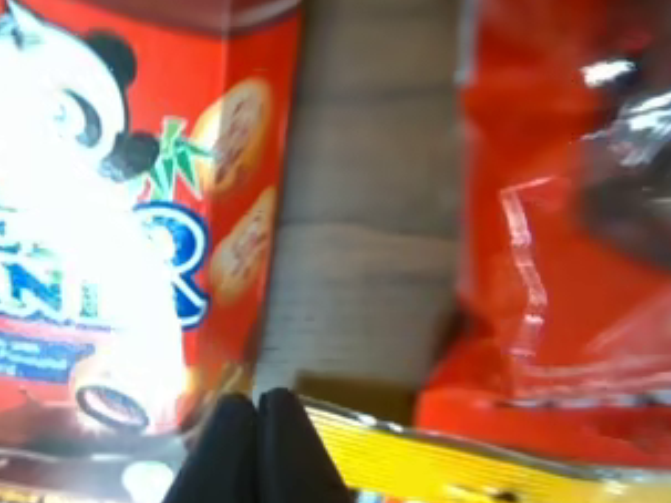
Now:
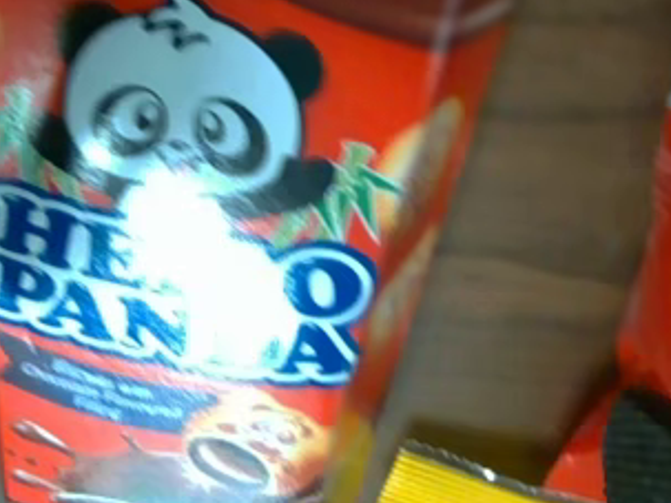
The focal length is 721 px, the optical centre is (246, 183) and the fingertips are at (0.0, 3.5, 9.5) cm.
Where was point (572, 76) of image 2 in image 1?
[384, 62]
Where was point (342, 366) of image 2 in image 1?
[192, 311]
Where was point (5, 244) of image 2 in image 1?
out of view
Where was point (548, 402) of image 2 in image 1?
[411, 349]
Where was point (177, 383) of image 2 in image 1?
[58, 336]
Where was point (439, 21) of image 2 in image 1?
[221, 16]
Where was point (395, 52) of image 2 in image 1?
[192, 43]
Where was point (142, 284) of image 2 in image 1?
[18, 249]
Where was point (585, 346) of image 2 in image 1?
[435, 297]
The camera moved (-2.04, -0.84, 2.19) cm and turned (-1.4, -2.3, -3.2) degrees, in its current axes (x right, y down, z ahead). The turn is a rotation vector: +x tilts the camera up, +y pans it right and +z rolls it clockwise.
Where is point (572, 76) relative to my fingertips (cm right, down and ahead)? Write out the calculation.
Same point in image 1: (384, 62)
Lens distortion: small
Corrected for the turn = (384, 62) rotated by (1.4, 2.3, 3.2) degrees = (422, 51)
Disparity in x = 422 - 572 = -150 px
Pixels from centre = 422 - 246 = 176 px
Depth = (focal length · move right - pixels from centre · move ahead) / disparity = (721 · (-2.04) - 176 · 2.19) / (-150) = (-1470.84 - 385.44) / (-150) = -1856.28 / (-150) = 12.4 cm
Right of the camera = (x - centre x) · depth / focal length = (572 - 246) · 12.4 / 721 = 5.6 cm
Down from the camera = (y - centre y) · depth / focal length = (76 - 183) · 12.4 / 721 = -1.8 cm
Offset = (right, down, depth) - fingertips = (5.6, -1.8, 12.4) - (0.0, 3.5, 9.5) = (5.6, -5.3, 2.9) cm
Between the fingers? no
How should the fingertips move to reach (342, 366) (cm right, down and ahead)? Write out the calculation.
Same point in image 1: (192, 311)
Lens distortion: small
Corrected for the turn = (192, 311) rotated by (1.4, 2.3, 3.2) degrees = (215, 290)
Disparity in x = 215 - 342 = -127 px
Pixels from centre = 215 - 246 = -31 px
Depth = (focal length · move right - pixels from centre · move ahead) / disparity = (721 · (-2.04) - (-31) · 2.19) / (-127) = (-1470.84 - (-67.89)) / (-127) = -1402.95 / (-127) = 11.0 cm
Right of the camera = (x - centre x) · depth / focal length = (342 - 246) · 11.0 / 721 = 1.5 cm
Down from the camera = (y - centre y) · depth / focal length = (366 - 183) · 11.0 / 721 = 2.8 cm
Offset = (right, down, depth) - fingertips = (1.5, 2.8, 11.0) - (0.0, 3.5, 9.5) = (1.5, -0.7, 1.5) cm
Between the fingers? no
